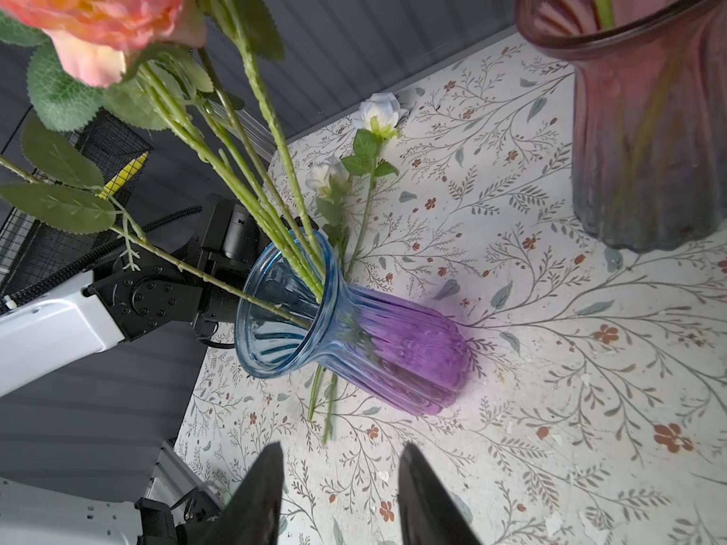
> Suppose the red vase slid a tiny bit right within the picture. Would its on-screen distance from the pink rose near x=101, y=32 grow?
yes
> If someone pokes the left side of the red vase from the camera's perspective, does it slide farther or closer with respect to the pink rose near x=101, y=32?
farther
